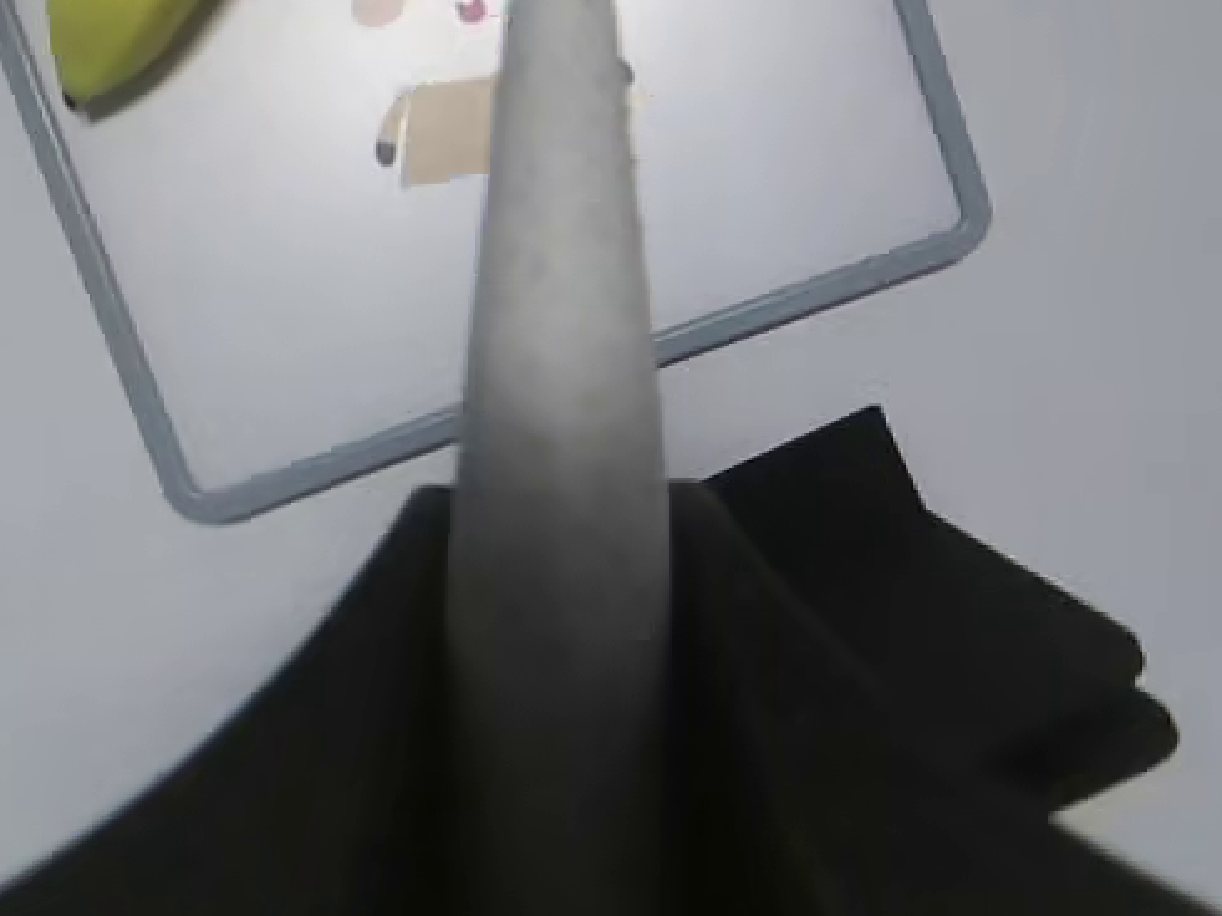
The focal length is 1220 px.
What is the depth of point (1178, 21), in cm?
30.6
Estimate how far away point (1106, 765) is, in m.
0.202
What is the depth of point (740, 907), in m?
0.071
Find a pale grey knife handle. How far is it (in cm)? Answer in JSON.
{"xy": [561, 509], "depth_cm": 9.6}
